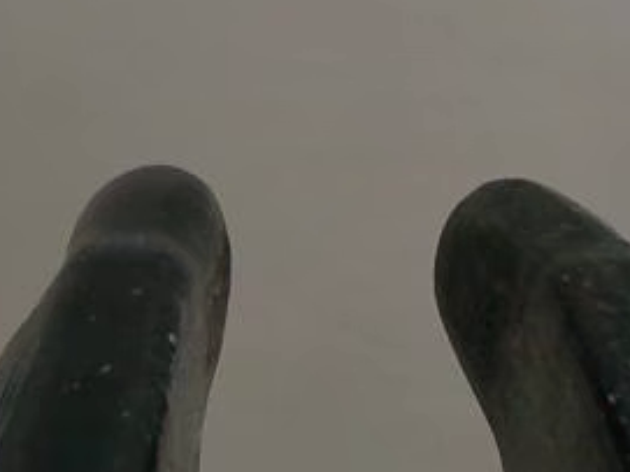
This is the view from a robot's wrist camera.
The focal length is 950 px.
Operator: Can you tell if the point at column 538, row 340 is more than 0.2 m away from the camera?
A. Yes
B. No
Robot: B. No
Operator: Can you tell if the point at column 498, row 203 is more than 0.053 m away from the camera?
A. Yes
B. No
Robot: A. Yes
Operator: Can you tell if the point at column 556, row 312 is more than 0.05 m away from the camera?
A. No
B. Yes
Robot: B. Yes
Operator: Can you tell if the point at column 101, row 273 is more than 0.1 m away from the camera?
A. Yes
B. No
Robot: B. No
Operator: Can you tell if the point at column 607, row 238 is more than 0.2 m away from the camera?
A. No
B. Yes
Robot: A. No
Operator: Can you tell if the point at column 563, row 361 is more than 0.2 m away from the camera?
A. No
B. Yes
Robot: A. No
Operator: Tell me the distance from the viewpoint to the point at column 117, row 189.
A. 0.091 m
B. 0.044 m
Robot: A. 0.091 m
